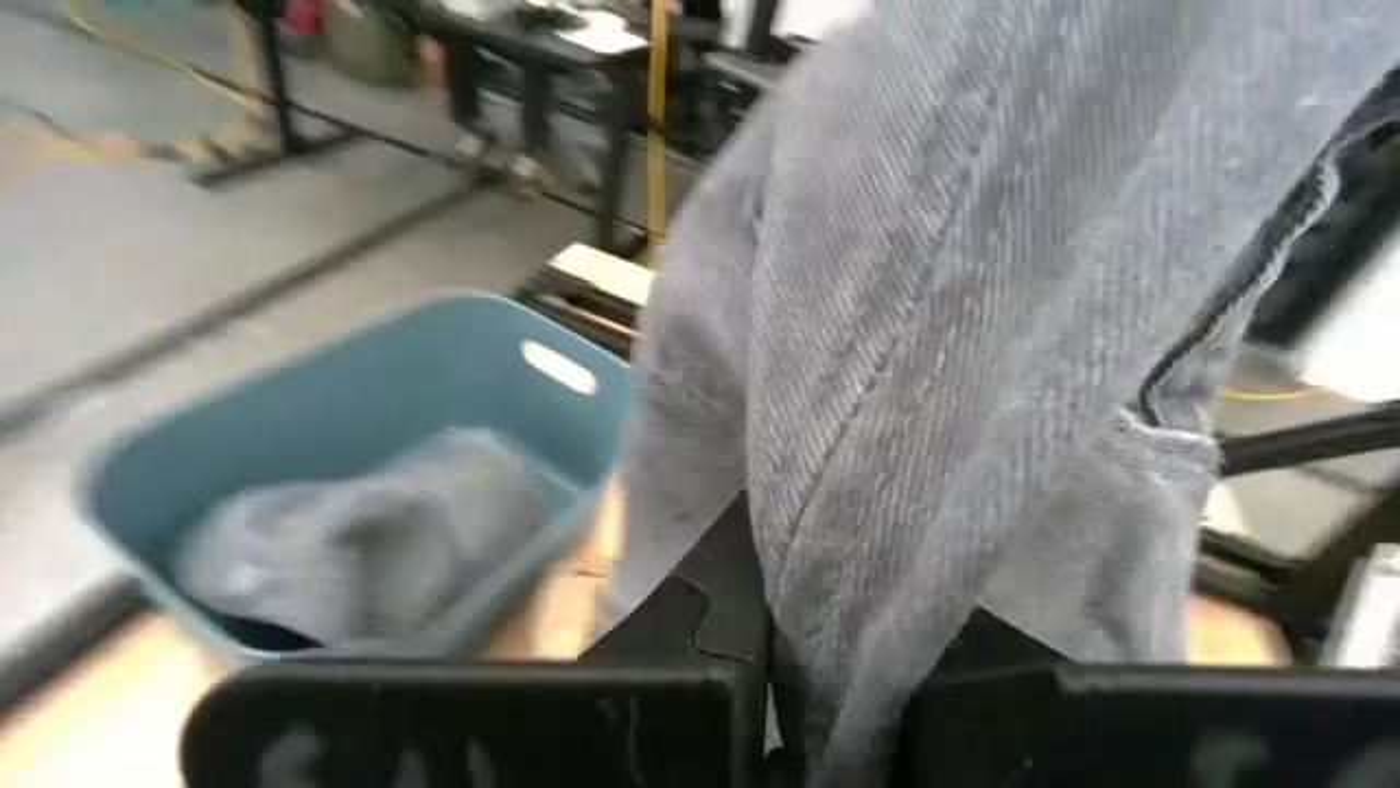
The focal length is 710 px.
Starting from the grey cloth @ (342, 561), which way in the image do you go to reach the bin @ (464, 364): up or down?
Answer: up
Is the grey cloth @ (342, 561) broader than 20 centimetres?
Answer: no
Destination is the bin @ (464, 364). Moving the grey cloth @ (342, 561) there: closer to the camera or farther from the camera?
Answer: farther
